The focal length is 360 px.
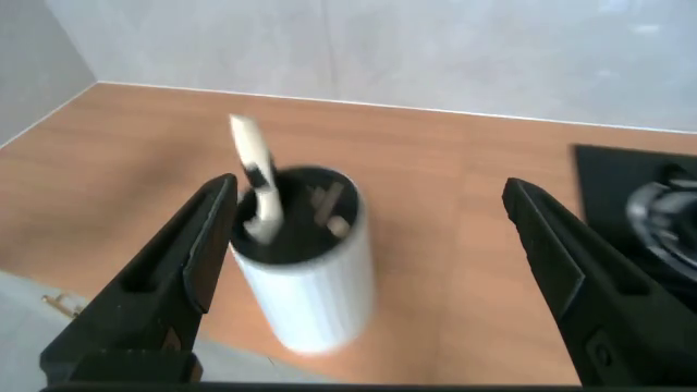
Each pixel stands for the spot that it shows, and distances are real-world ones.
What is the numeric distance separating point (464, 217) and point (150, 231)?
585mm

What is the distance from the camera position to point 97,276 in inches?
24.78

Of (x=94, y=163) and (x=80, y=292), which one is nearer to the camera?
(x=80, y=292)

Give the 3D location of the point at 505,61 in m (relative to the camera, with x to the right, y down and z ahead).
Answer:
(0.304, -0.257, 0.671)

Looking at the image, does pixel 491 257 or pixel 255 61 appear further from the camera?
pixel 255 61

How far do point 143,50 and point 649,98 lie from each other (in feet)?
3.821

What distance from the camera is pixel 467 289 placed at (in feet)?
1.724

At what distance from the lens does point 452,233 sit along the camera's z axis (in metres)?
0.599

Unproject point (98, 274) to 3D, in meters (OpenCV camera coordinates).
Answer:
(-0.436, 0.138, 0.629)

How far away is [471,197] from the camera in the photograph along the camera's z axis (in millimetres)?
645

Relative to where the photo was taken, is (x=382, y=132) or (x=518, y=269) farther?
(x=382, y=132)

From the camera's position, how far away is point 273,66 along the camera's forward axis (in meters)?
0.859

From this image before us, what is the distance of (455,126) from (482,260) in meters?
0.309

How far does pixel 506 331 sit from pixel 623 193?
1.166 ft

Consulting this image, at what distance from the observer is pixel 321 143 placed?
2.556 ft

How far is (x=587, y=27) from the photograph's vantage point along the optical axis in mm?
589

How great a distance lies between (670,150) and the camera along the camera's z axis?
0.626m

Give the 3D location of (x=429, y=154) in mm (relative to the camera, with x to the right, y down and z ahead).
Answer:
(169, -86, 715)

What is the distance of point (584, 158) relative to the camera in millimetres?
666

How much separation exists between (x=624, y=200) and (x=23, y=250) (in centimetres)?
111.0

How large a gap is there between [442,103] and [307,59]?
320 mm
